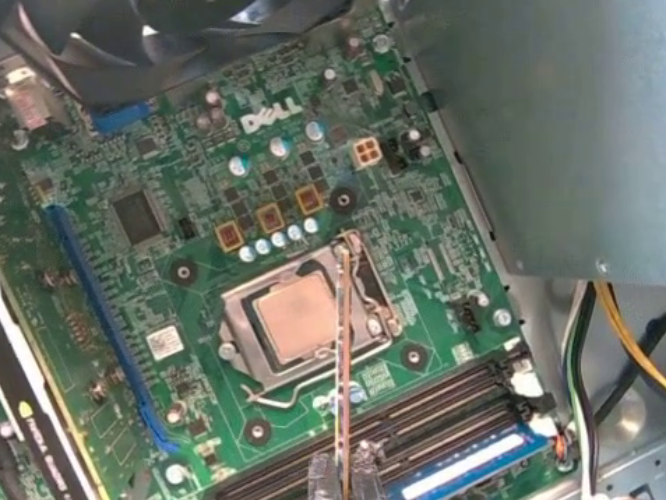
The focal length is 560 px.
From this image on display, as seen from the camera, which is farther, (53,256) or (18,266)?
(53,256)

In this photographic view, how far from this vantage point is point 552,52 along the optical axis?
0.537 ft

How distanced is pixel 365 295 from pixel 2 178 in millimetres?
146

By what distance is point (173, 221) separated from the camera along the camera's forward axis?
23.3cm

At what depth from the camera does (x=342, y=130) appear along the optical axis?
0.239 meters

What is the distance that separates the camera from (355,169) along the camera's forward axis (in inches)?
9.55

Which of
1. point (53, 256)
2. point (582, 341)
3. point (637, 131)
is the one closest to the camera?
point (637, 131)

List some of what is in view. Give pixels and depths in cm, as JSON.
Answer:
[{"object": "motherboard", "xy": [198, 199], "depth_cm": 23.4}]

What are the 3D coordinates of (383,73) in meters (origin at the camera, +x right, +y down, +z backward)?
(0.022, -0.078, -0.246)

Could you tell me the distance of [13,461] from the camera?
21.7cm

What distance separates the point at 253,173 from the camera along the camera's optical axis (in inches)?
9.34

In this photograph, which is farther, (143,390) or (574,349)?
(574,349)

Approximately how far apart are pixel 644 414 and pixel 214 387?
205 millimetres

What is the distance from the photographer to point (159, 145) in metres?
0.233

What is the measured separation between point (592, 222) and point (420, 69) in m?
0.114

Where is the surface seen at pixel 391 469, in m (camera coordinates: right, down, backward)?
(0.025, 0.094, -0.236)

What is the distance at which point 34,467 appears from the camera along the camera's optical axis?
22.3cm

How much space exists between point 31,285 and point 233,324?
8.3cm
